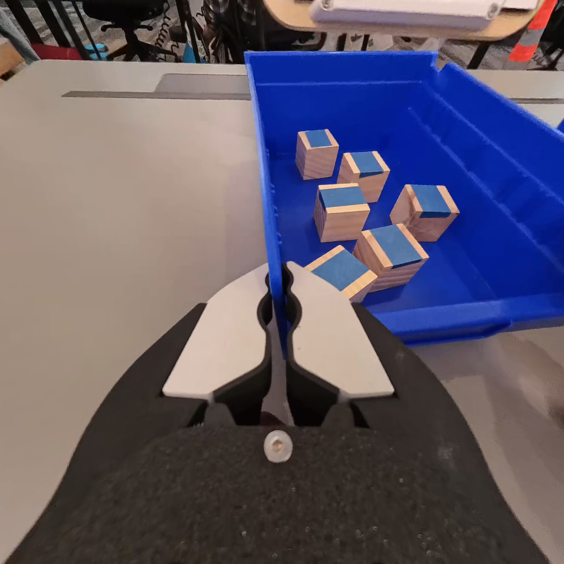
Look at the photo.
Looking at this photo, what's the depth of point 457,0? 26.6 centimetres.
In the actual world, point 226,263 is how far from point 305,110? 21.4 centimetres.
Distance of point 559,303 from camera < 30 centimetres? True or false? True.
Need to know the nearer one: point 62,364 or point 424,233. Point 62,364.
